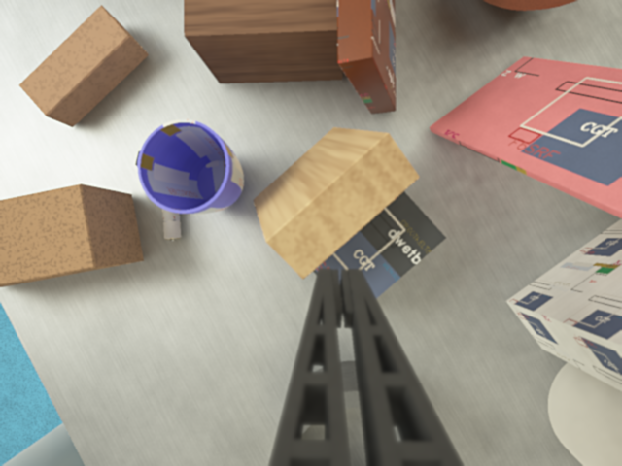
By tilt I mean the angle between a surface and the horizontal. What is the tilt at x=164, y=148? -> 87 deg.
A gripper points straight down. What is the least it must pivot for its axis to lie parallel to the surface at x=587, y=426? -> 2 deg.
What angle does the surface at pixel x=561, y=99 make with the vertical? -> 38 deg.
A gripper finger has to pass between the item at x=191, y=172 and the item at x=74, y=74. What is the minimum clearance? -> 77 millimeters.
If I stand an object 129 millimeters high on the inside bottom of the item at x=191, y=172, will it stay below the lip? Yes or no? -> No.
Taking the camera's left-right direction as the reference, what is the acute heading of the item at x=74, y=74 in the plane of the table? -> 42 deg.
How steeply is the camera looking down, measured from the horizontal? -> 87 deg.
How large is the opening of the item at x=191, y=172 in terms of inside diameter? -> 45 millimeters.
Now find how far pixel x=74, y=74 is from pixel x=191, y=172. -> 93 millimeters.
